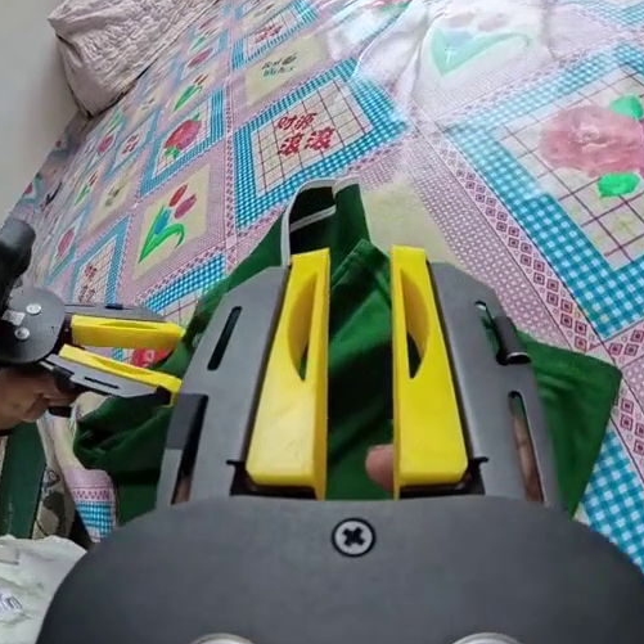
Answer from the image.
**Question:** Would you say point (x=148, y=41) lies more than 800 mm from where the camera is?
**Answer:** yes

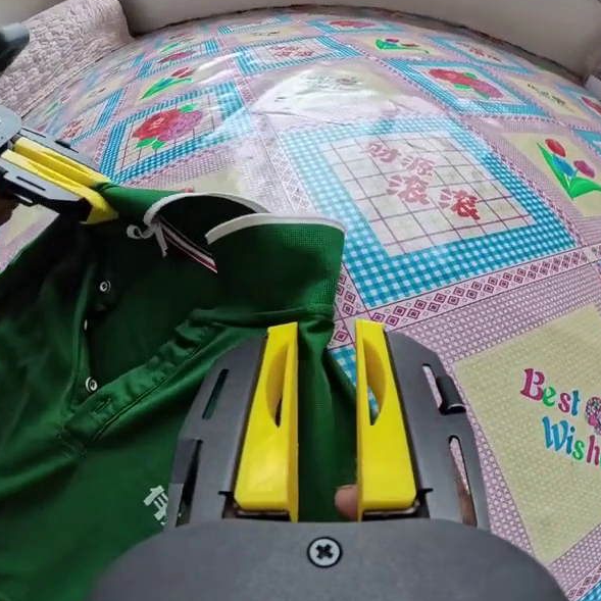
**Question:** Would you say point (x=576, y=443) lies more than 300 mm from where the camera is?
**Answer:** no

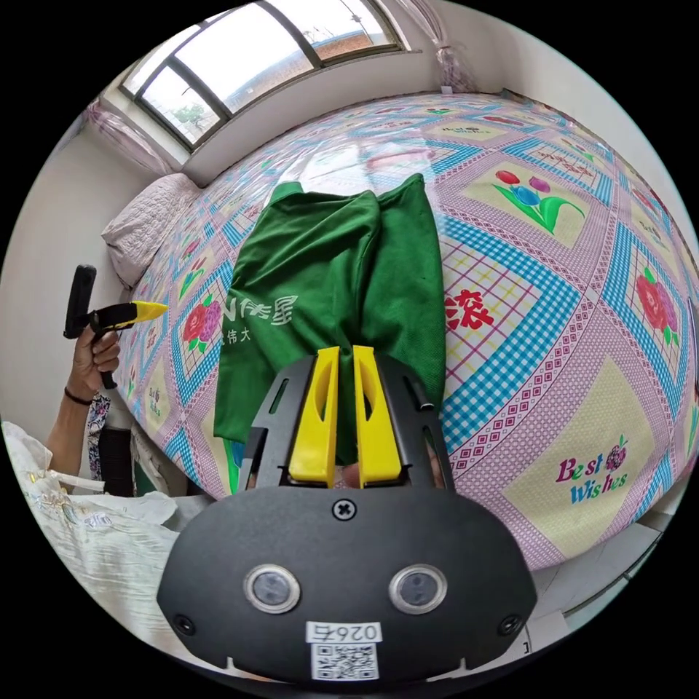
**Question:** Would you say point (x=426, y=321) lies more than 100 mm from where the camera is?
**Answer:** yes

